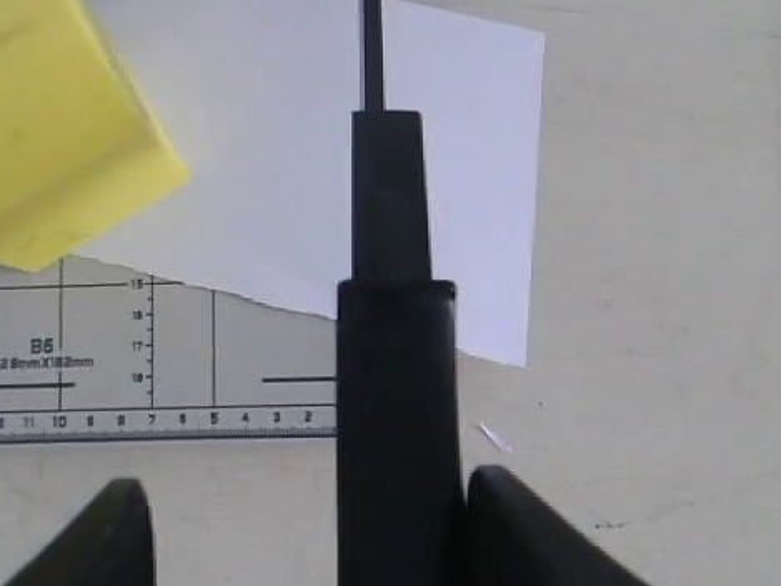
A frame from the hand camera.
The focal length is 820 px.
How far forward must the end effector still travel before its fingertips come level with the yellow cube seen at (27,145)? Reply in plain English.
Depth-wise, along the approach, the yellow cube seen at (27,145) lies in front of the fingers by 11.2 centimetres.
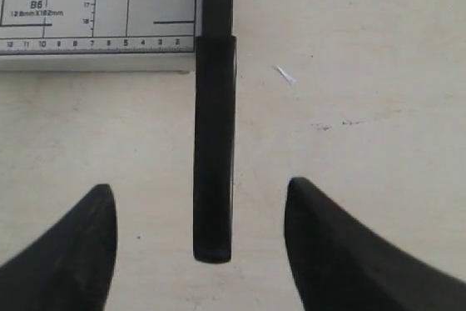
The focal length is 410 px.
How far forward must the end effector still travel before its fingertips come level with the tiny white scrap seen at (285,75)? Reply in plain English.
Depth-wise, along the approach, the tiny white scrap seen at (285,75) lies in front of the fingers by 15.1 centimetres.
